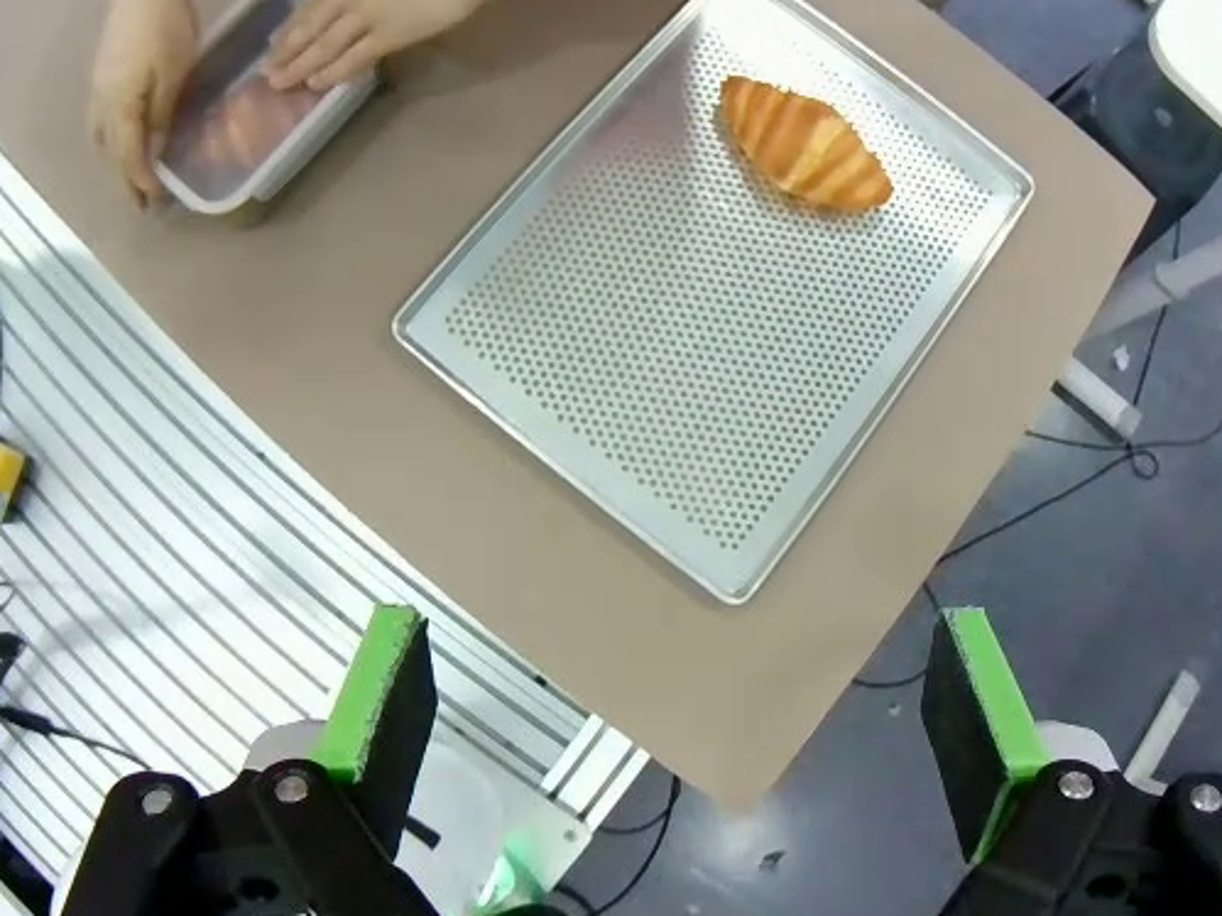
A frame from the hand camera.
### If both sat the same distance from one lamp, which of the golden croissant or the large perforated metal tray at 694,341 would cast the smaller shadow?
The golden croissant.

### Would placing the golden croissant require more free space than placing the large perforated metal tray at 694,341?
No.

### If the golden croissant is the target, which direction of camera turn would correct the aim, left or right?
Right.

